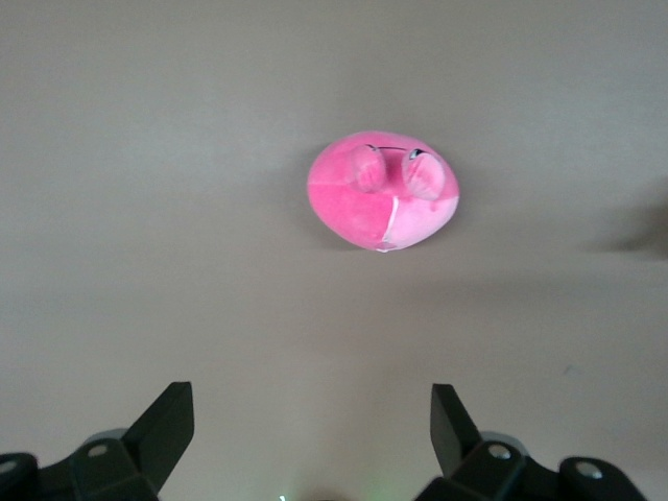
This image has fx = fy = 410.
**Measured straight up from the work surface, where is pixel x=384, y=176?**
about 5.2 inches

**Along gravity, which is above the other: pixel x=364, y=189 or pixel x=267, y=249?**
pixel x=364, y=189

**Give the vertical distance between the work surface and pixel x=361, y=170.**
about 5.5 inches

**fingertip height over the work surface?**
about 17.6 inches

